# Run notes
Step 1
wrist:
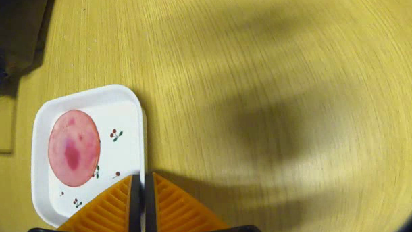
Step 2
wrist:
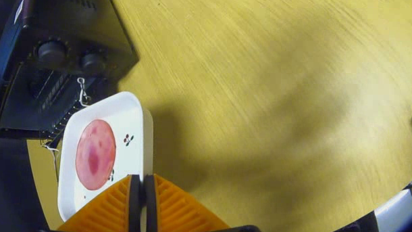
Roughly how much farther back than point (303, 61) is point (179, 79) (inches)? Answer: About 3.2 inches
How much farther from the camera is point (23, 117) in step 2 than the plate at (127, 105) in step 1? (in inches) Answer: 5.2 inches
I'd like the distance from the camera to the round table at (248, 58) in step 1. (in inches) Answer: About 6.6 inches
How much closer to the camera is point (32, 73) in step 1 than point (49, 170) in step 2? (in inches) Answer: 11.7 inches
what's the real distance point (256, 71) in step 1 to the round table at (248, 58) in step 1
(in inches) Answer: About 0.5 inches
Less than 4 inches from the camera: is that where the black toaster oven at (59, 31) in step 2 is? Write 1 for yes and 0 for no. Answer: 0
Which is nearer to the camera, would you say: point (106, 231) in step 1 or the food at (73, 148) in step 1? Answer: Point (106, 231) in step 1
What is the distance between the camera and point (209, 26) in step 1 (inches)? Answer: About 7.0 inches
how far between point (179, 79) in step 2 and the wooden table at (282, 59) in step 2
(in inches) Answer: About 5.7 inches
